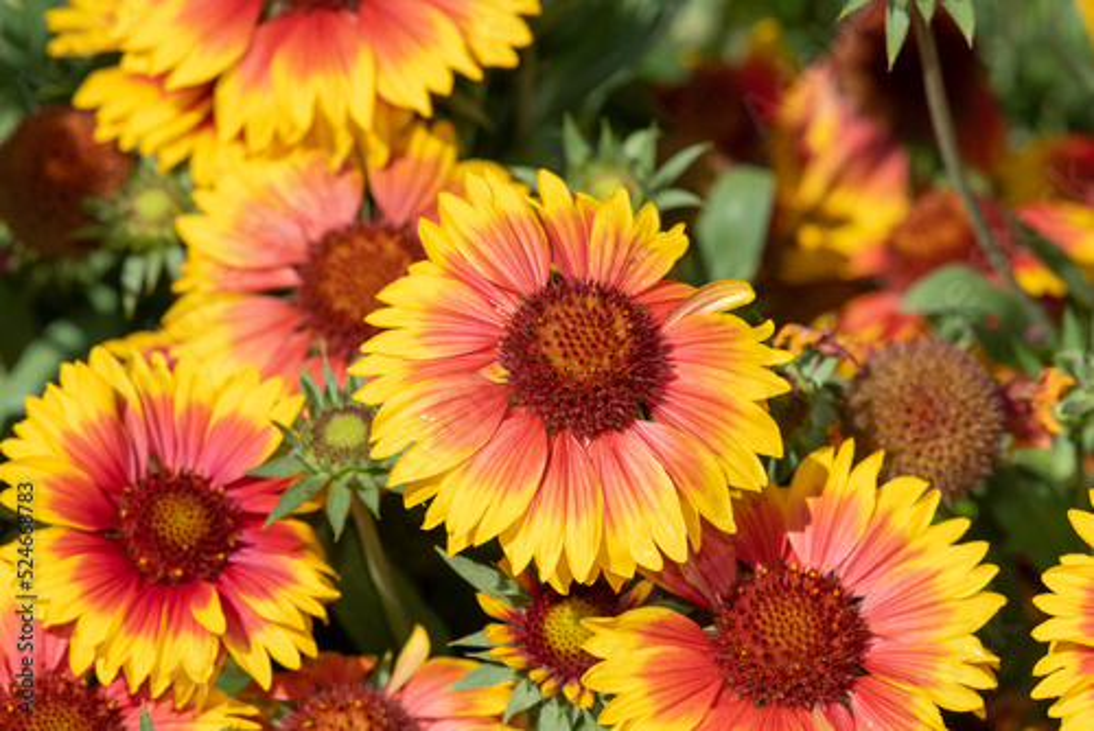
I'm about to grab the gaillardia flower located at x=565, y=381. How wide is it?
Around 7.3 cm
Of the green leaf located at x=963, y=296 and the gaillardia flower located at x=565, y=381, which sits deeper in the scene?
The green leaf
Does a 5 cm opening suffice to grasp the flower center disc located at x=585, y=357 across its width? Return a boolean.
True
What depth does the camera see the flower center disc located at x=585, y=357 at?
Around 31.4 cm
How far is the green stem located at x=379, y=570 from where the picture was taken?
Around 34.0 cm
